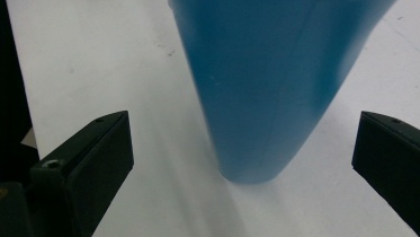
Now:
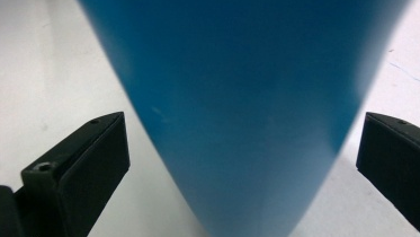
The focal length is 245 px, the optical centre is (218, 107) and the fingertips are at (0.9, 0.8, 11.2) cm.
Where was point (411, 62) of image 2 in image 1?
[416, 31]
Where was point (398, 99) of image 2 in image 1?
[394, 67]
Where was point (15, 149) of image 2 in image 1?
[46, 89]
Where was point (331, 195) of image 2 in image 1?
[320, 145]
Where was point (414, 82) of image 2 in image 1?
[414, 52]
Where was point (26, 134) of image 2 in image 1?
[55, 76]
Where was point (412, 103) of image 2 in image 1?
[407, 71]
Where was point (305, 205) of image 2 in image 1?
[297, 151]
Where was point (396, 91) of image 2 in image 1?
[395, 59]
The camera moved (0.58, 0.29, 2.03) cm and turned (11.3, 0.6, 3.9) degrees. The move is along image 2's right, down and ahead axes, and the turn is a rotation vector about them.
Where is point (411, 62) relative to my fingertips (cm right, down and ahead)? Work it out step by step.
In image 1: (416, 31)
Lens distortion: small
Without the rotation = (416, 31) rotated by (-11.3, -0.6, -3.9) degrees = (399, 70)
Parallax in x = 399 - 411 = -12 px
Pixels from centre = 399 - 218 = 181 px
Depth = (focal length * move right - pixels from centre * move ahead) / parallax = (245 * 0.58 - 181 * 2.03) / (-12) = (142.1 - 367.43) / (-12) = -225.33 / (-12) = 18.8 cm
Right of the camera ≈ 15.0 cm
Down from the camera ≈ -3.5 cm
Offset = (right, down, depth) - fingertips = (15.0, -3.5, 18.8) - (0.9, 0.8, 11.2) = (14.1, -4.3, 7.6) cm
Between the fingers? no
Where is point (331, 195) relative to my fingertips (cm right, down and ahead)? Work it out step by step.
In image 1: (320, 145)
Lens distortion: small
Without the rotation = (320, 145) rotated by (-11.3, -0.6, -3.9) degrees = (326, 189)
Parallax in y = 189 - 195 = -6 px, too small to triangulate
Depth ≈ 14.2 cm
Right of the camera = (x - centre x) * depth / focal length = (331 - 218) * 14.2 / 245 = 6.5 cm
Down from the camera = (y - centre y) * depth / focal length = (195 - 107) * 14.2 / 245 = 5.1 cm
Offset = (right, down, depth) - fingertips = (6.5, 5.1, 14.2) - (0.9, 0.8, 11.2) = (5.6, 4.3, 3.0) cm
Between the fingers? no
